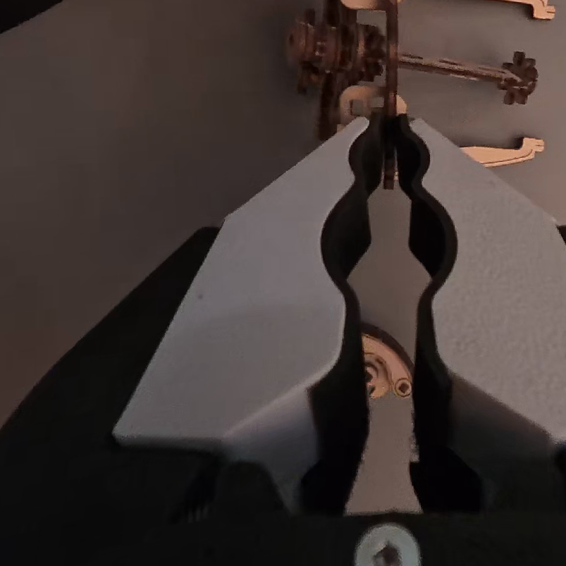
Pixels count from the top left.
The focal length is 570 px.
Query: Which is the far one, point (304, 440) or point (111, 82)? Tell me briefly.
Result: My answer is point (111, 82).
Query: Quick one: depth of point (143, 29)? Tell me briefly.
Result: About 22.1 cm from the camera.
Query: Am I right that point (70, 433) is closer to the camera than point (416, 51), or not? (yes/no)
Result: yes
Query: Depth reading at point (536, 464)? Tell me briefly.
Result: 6.2 cm from the camera.
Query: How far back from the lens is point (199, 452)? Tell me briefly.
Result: It's about 7.2 cm away.
